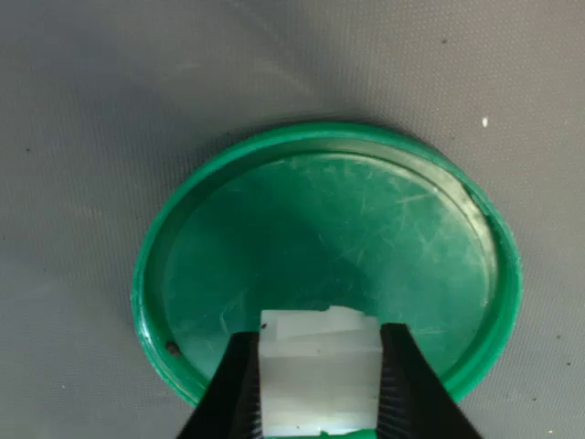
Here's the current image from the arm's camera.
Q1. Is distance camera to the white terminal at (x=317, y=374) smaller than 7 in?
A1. Yes

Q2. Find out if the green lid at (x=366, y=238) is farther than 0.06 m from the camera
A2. Yes

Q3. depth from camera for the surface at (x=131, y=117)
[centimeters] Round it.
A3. Around 11 cm

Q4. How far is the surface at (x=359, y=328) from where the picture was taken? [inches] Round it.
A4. Around 5 in

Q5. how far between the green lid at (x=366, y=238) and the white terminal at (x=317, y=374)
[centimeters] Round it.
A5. Around 3 cm

